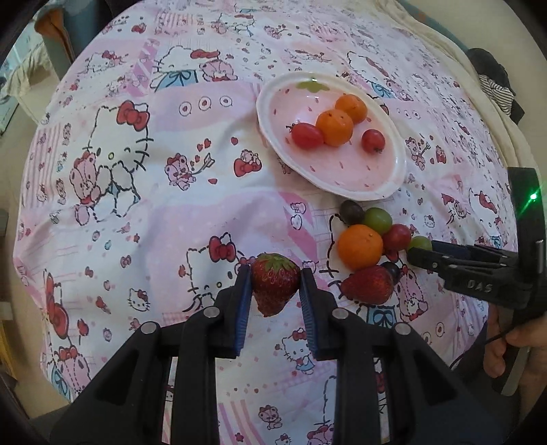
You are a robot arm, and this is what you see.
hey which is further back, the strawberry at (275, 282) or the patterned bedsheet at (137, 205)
I'd go with the patterned bedsheet.

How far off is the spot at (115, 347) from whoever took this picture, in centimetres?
I'd say 10.8 cm.

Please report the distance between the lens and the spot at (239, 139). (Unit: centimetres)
Somewhere near 20.3 cm.

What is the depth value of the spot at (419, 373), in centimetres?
It's 4.3 cm away.

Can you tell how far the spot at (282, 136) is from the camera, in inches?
I'd say 8.5 in.

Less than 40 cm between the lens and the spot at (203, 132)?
Yes

